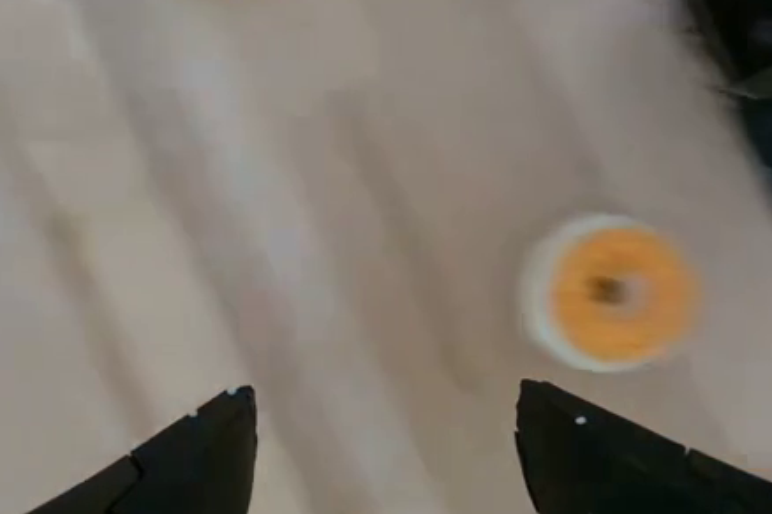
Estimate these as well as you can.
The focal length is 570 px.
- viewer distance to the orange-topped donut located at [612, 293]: 16.6 cm
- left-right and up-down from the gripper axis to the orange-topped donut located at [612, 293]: 7.2 cm to the right; 0.0 cm up
